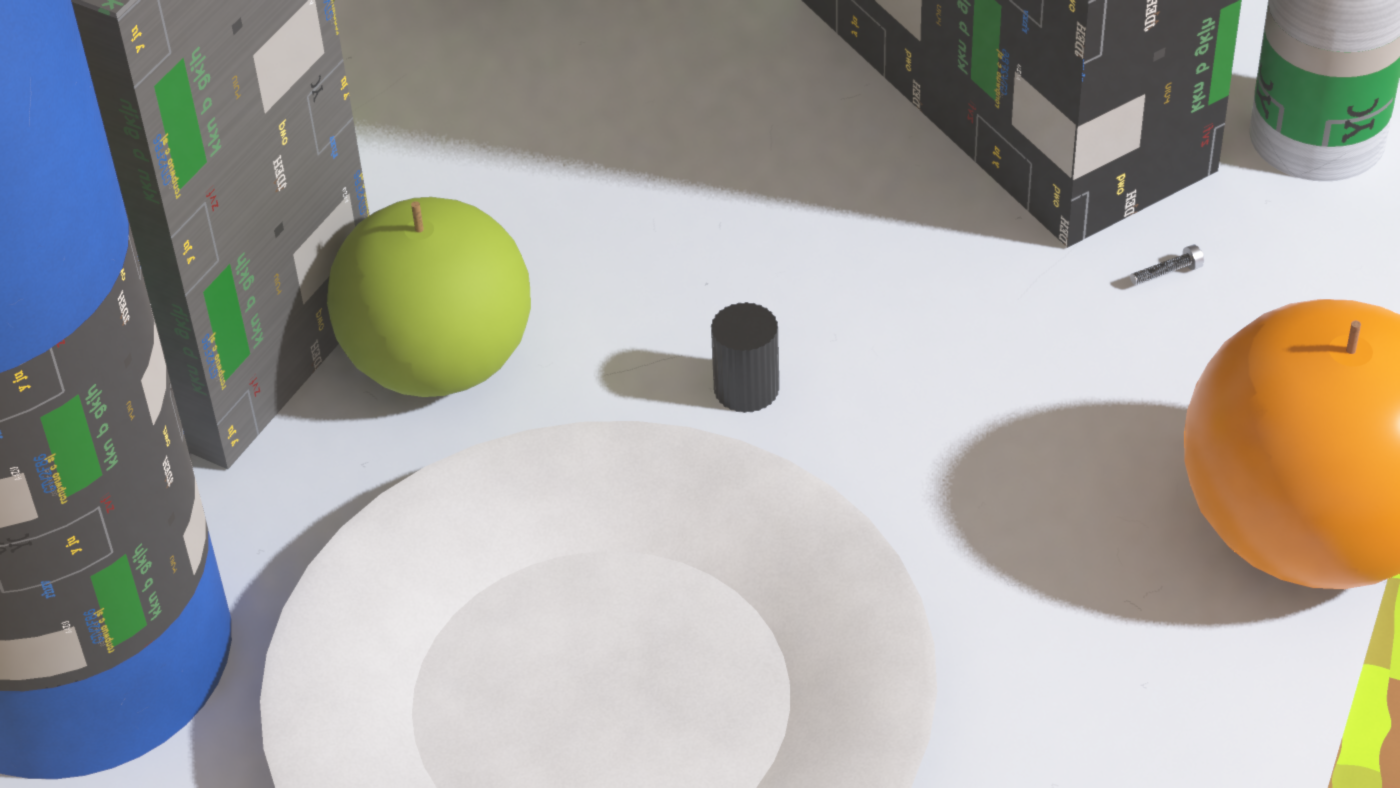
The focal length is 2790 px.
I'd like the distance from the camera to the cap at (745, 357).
81.3cm.
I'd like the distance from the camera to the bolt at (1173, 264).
85.9cm.
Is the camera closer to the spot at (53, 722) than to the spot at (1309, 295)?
Yes.
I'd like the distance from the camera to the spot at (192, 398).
80.4cm.
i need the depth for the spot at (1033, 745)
74.6cm.
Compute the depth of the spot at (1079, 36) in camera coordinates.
81.1cm.
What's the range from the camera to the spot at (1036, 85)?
84.4cm.
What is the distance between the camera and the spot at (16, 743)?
73.8cm.
